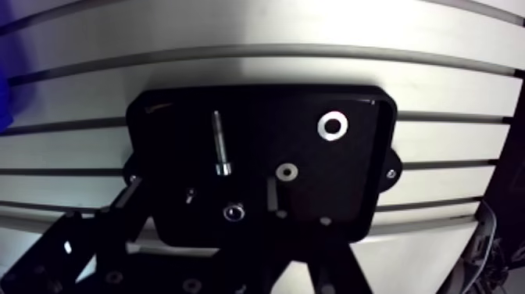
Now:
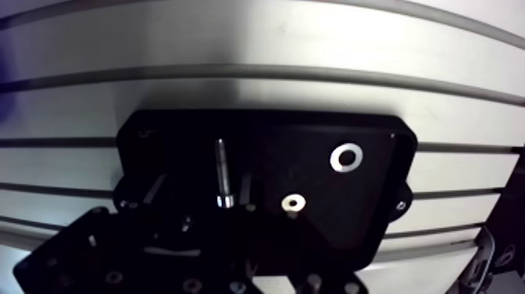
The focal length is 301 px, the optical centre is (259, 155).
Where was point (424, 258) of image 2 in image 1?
[423, 231]
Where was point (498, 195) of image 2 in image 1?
[493, 167]
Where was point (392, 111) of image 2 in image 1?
[373, 82]
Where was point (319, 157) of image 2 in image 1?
[306, 126]
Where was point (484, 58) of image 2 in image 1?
[460, 29]
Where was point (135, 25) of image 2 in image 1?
[140, 16]
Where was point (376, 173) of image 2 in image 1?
[364, 142]
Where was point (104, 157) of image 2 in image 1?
[115, 137]
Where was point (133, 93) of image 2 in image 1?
[140, 76]
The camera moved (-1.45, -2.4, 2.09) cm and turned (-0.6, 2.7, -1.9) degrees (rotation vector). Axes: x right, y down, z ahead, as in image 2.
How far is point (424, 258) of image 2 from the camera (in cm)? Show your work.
Match in image 1: (423, 231)
Lens distortion: too large to triangulate
Depth ≈ 27.2 cm
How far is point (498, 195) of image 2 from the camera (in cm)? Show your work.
Match in image 1: (493, 167)
Lens distortion: too large to triangulate
Depth ≈ 24.4 cm
